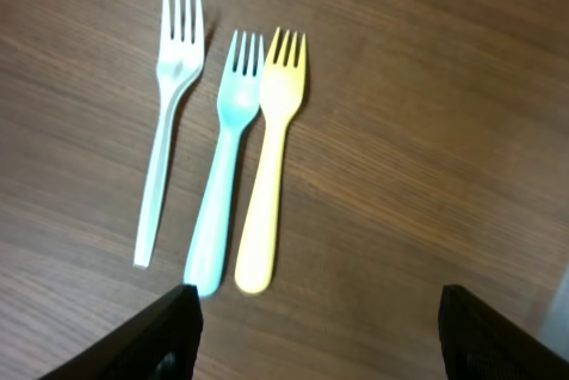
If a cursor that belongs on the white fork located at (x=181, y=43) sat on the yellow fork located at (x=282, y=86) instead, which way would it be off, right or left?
Right
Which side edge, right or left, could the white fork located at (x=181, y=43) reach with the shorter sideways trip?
Left
